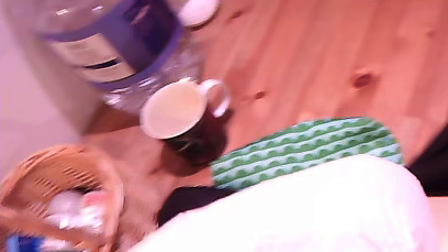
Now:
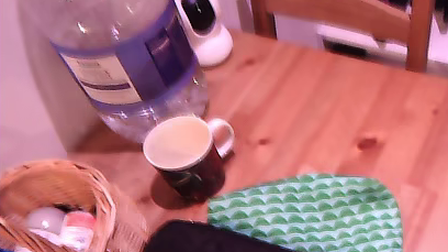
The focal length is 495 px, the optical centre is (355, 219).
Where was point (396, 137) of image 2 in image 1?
[392, 68]
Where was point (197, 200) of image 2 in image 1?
[204, 164]
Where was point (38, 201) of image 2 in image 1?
[57, 187]
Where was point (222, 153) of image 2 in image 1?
[219, 114]
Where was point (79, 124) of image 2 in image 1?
[86, 106]
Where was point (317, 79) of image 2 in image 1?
[306, 20]
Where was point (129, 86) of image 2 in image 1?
[118, 61]
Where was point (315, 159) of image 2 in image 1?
[312, 104]
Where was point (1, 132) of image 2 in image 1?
[12, 126]
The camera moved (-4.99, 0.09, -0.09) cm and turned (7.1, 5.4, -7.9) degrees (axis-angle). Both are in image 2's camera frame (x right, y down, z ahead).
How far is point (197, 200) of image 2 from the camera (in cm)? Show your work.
In image 1: (204, 164)
Lens distortion: small
Corrected for the turn = (204, 164) rotated by (-7.1, -5.4, 7.9) degrees = (158, 201)
Shift in x = 158 - 197 = -39 px
Pixels from centre = 158 - 355 = -197 px
Depth = (focal length * move right - pixels from centre * move ahead) / shift = (495 * (-4.99) - (-197) * (-0.09)) / (-39) = (-2470.05 - 17.73) / (-39) = -2487.78 / (-39) = 63.8 cm
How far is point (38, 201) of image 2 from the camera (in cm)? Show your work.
In image 1: (57, 187)
Lens distortion: small
Corrected for the turn = (57, 187) rotated by (-7.1, -5.4, 7.9) degrees = (-5, 202)
Shift in x = -5 - 38 = -43 px
Pixels from centre = -5 - 355 = -360 px
Depth = (focal length * move right - pixels from centre * move ahead) / shift = (495 * (-4.99) - (-360) * (-0.09)) / (-43) = (-2470.05 - 32.4) / (-43) = -2502.45 / (-43) = 58.2 cm
